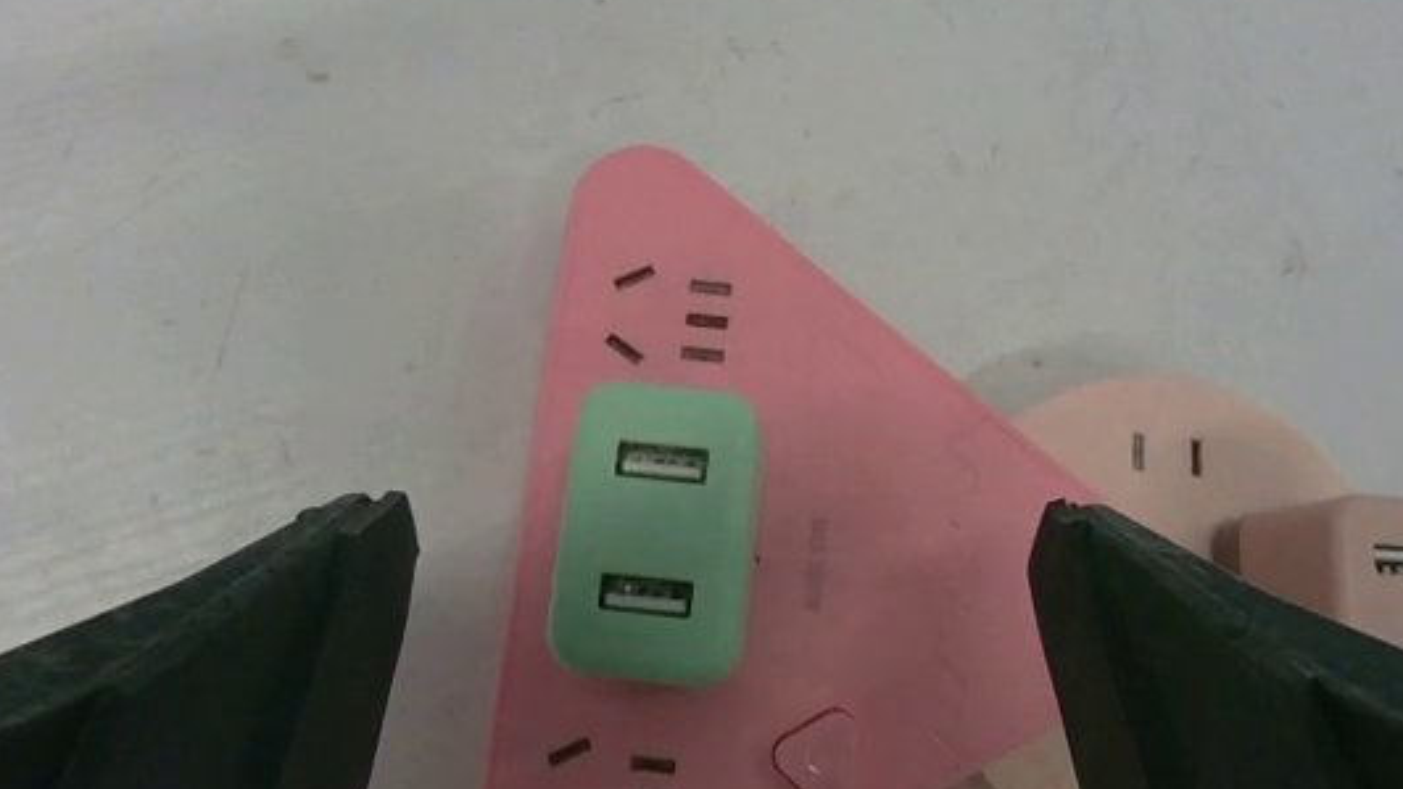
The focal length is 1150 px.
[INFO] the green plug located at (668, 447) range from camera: 15.6 cm
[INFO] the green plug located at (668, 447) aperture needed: 2.6 cm
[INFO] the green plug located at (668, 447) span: 3.9 cm
